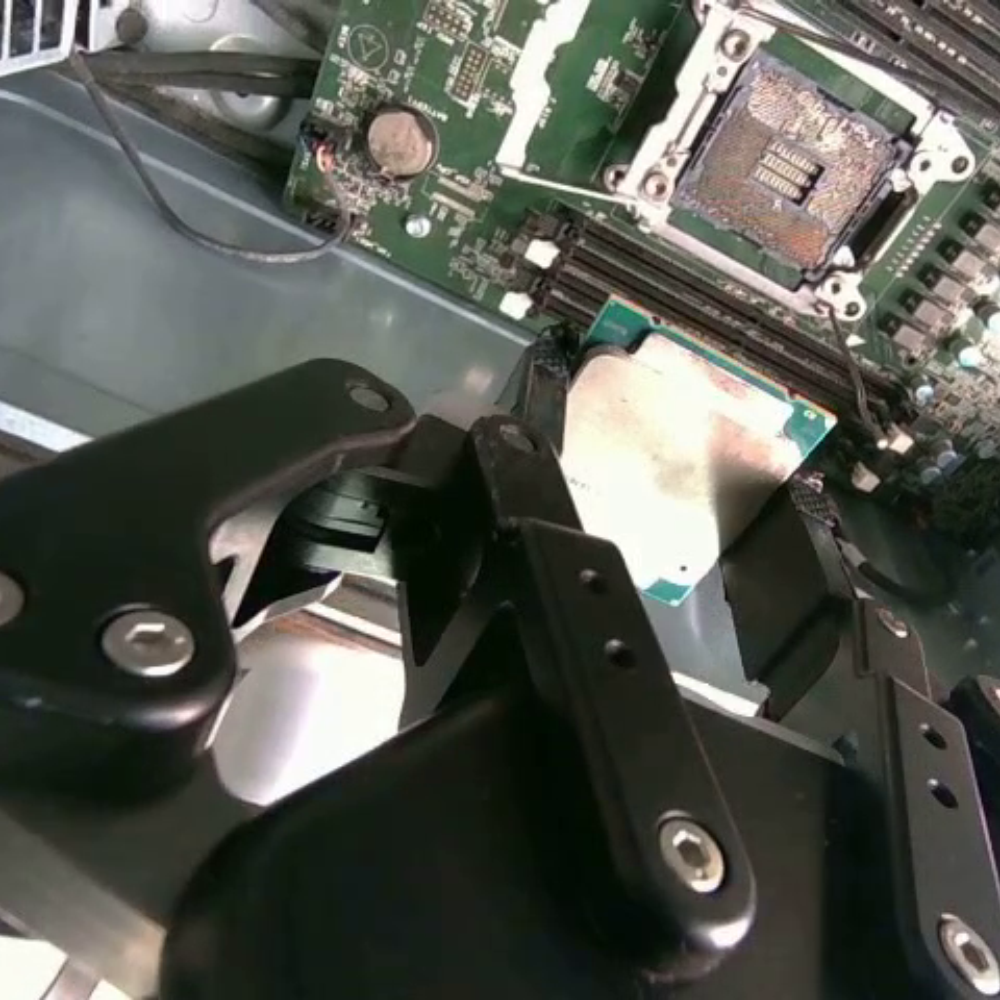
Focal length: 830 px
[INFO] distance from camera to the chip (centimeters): 26.3
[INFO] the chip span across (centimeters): 5.9
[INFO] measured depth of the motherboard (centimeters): 27.1
